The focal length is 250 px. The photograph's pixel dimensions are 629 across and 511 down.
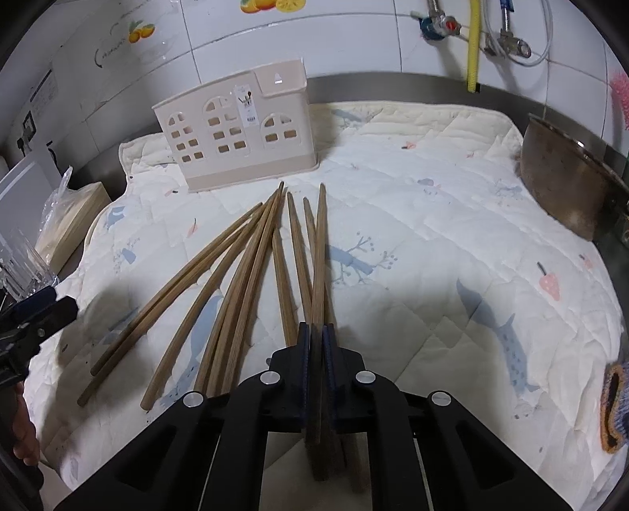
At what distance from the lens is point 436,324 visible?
133mm

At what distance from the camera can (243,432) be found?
0.05 metres

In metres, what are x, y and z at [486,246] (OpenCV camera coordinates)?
(0.143, -0.010, 0.170)

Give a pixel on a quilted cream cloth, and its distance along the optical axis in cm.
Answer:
[433, 196], 22.7 cm

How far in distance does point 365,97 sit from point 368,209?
0.728 ft

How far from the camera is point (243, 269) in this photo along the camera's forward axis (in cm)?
18.2

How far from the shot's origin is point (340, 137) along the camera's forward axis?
344mm

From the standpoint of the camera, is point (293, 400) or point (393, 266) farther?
point (393, 266)

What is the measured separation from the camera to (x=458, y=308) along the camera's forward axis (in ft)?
0.45

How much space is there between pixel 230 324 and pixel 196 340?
31mm

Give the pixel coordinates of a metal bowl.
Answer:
(566, 184)

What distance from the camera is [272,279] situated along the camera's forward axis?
7.05 inches

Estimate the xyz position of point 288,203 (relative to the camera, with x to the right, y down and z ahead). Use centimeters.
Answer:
(-2.5, -5.2, 24.0)

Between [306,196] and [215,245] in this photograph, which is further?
[306,196]

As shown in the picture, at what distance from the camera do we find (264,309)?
16.0cm

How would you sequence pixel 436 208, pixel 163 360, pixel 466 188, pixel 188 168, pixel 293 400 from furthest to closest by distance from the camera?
pixel 188 168 → pixel 466 188 → pixel 436 208 → pixel 163 360 → pixel 293 400

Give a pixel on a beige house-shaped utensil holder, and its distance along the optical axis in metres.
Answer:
[236,136], 0.257 metres

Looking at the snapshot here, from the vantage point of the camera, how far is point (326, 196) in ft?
0.82

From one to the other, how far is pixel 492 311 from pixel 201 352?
0.20m

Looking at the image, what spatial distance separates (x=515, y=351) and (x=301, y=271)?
158 millimetres
